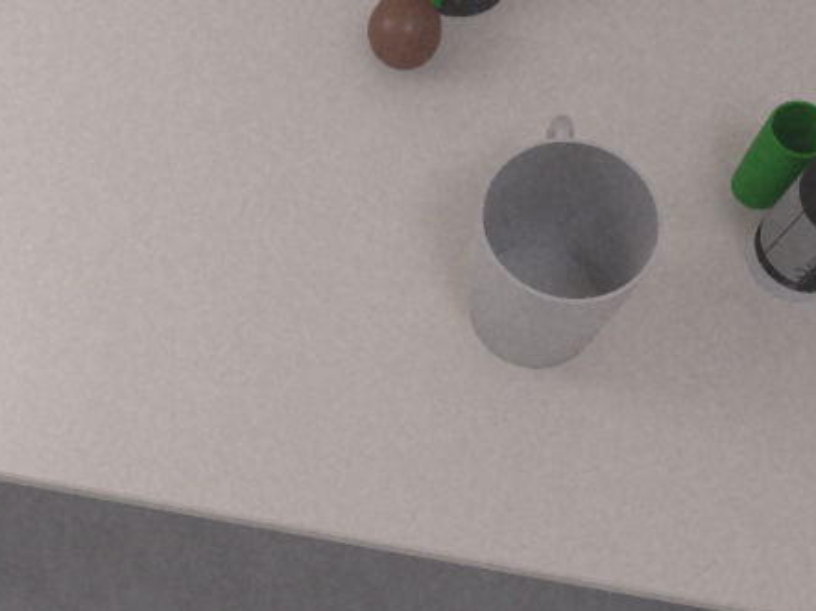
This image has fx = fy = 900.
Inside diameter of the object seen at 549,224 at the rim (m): 0.08
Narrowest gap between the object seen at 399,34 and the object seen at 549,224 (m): 0.11
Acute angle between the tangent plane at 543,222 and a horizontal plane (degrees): 86
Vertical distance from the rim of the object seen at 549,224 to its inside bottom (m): 0.11
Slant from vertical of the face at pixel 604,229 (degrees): 3
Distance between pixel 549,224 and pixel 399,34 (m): 0.15
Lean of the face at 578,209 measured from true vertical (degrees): 3
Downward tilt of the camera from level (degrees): 68
